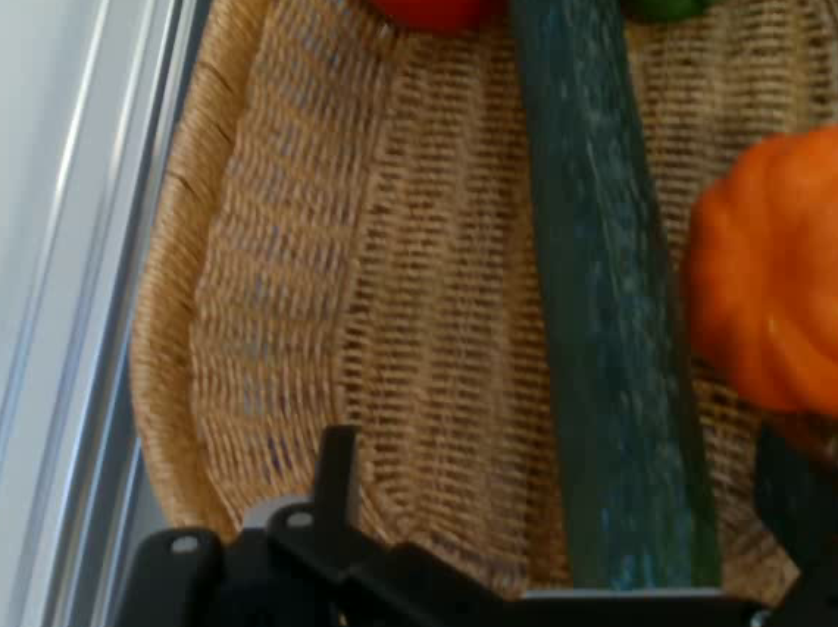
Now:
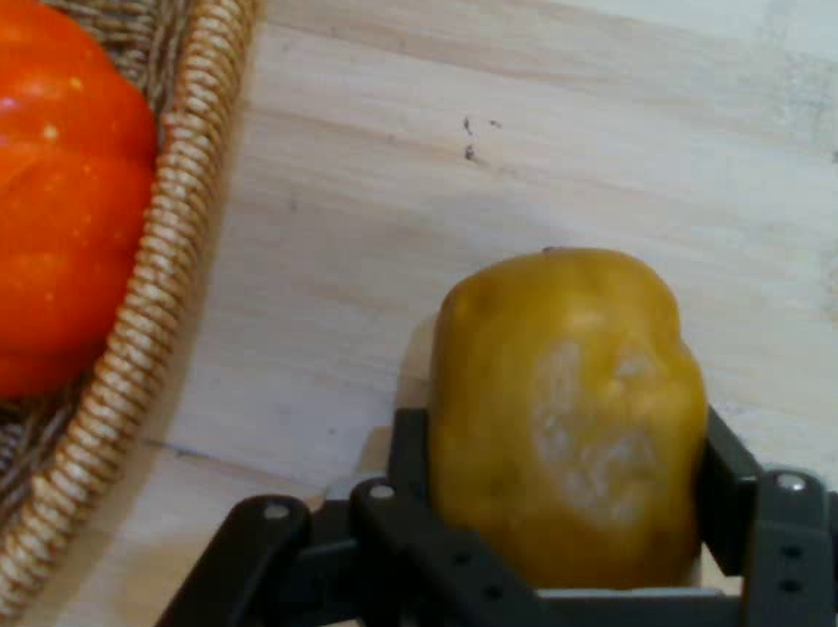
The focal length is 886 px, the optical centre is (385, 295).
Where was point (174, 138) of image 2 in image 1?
out of view
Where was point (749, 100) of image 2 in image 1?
out of view
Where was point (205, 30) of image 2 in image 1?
out of view
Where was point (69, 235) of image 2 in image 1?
out of view
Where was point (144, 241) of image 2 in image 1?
out of view
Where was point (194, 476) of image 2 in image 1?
out of view
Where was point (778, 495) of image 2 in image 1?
out of view
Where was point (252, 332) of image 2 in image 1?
out of view
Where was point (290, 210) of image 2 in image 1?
out of view
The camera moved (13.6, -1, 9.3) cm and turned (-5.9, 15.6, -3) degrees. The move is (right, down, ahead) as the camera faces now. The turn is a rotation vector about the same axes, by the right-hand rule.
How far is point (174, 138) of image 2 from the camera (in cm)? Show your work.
Match in image 1: out of view, so can't triangulate
Estimated depth ≈ 16.1 cm
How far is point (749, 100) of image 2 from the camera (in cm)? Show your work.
Match in image 1: out of view, so can't triangulate
Estimated depth ≈ 23.7 cm
